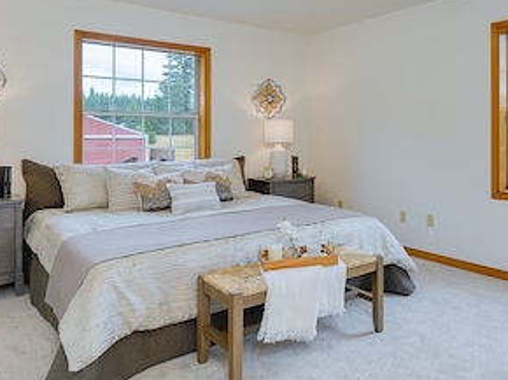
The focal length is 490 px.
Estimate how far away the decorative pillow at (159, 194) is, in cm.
369.1
